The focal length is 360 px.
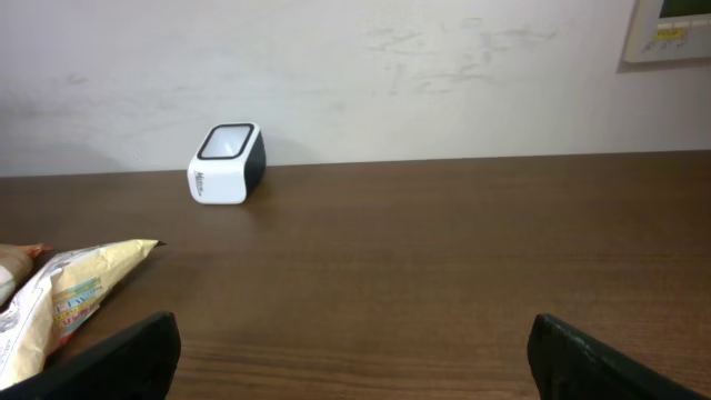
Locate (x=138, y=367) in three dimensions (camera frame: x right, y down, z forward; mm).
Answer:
(-47, 37, 78)

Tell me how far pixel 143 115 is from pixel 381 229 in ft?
1.594

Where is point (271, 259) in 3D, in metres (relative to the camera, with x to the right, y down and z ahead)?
(-0.092, 0.069, 0.411)

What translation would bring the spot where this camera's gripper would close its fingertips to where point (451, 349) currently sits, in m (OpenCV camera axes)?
(0.080, 0.086, 0.193)

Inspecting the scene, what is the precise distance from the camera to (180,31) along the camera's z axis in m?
0.561

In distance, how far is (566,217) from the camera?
0.438m

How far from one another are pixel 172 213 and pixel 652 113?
0.741 m

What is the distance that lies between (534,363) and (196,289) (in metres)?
0.359

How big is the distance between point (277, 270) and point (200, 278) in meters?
0.084

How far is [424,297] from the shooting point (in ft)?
1.119

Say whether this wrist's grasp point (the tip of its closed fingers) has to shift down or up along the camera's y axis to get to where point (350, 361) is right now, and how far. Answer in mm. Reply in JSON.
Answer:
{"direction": "down", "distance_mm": 95}

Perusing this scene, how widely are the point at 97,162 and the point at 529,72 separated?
78.7 centimetres

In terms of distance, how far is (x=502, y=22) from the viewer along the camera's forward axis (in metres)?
0.509

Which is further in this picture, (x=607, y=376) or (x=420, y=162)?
(x=420, y=162)

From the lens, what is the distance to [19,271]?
1.247 ft

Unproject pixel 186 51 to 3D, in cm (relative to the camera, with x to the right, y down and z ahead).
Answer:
(-26.7, -23.6, 57.5)

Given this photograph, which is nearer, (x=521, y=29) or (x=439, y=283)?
(x=439, y=283)

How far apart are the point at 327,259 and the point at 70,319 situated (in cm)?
24.0

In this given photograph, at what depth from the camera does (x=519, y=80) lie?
54.5 centimetres

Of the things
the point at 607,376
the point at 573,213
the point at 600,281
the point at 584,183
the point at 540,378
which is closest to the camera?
the point at 607,376

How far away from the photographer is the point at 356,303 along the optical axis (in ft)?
1.119

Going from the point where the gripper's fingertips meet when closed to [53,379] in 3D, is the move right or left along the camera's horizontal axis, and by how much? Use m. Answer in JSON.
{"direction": "left", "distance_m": 0.050}

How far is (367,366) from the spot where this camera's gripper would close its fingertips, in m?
0.210

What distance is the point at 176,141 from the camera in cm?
65.7

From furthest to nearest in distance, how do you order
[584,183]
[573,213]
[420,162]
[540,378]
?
[420,162]
[584,183]
[573,213]
[540,378]

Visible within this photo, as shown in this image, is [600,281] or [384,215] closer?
[600,281]

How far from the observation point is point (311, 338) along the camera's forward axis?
0.309 meters
